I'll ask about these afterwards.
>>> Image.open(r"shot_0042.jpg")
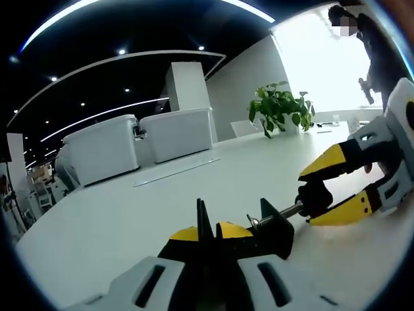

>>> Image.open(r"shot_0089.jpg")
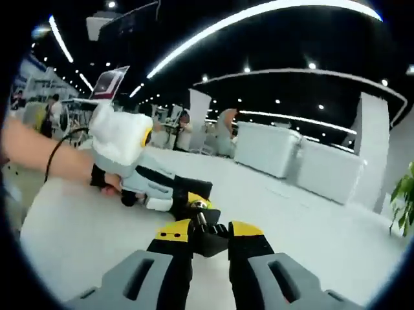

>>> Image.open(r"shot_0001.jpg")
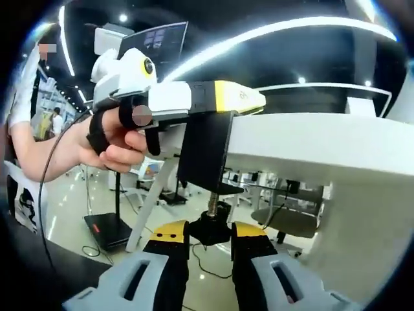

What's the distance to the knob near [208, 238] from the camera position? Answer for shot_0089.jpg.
roughly 9.2 cm

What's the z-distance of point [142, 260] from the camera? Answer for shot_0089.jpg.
roughly 4.7 cm

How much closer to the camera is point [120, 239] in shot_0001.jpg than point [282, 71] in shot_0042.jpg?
124.6 cm

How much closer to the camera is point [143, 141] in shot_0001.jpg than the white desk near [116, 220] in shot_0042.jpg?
5.6 cm

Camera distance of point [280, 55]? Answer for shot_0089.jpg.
roughly 203.4 cm

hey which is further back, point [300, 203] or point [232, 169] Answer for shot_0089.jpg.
point [232, 169]

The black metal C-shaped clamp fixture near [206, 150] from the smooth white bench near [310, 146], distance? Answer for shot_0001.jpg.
roughly 6.5 cm

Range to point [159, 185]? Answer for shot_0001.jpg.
roughly 67.3 cm

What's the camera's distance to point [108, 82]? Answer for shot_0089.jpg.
roughly 55.3 cm

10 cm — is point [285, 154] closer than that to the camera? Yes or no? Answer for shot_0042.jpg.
no

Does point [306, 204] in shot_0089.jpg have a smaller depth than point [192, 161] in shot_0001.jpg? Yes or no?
no

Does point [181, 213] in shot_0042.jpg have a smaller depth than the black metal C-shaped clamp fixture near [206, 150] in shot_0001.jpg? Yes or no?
no

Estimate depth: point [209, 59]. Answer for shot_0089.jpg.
roughly 290.4 cm

